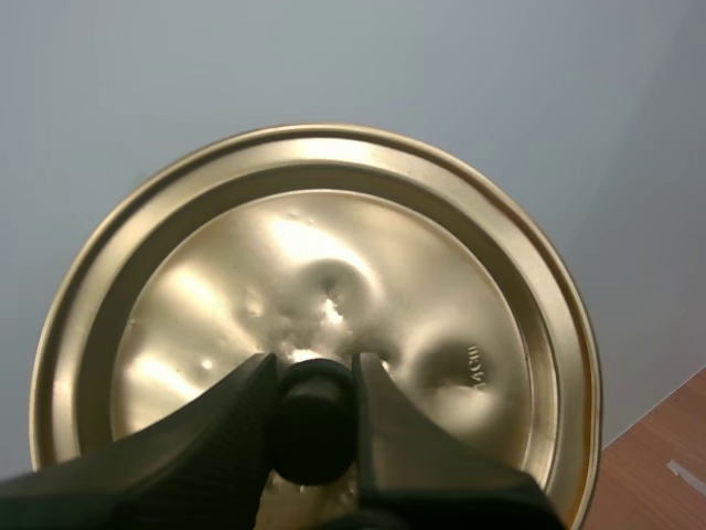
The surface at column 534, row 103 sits 35.6 centimeters from the camera.
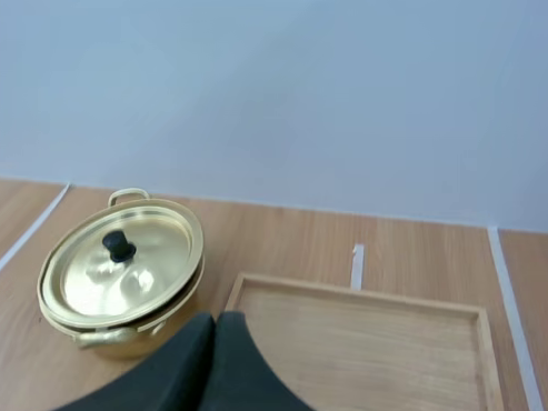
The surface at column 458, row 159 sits 50.7 centimeters from the camera.
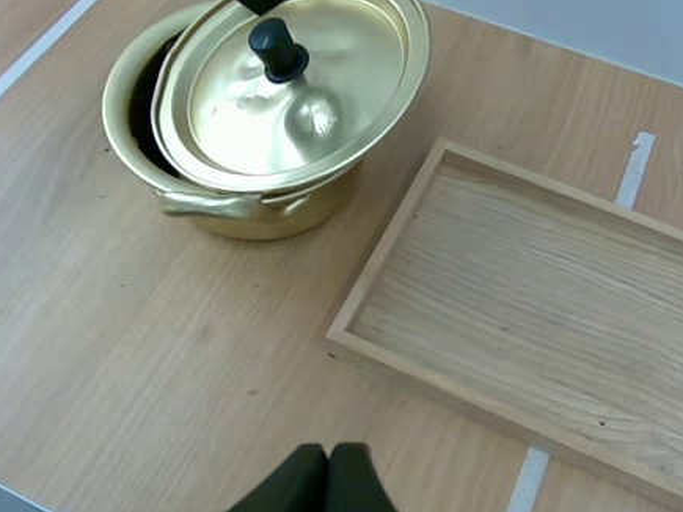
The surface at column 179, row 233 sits 40.7 centimeters from the camera.
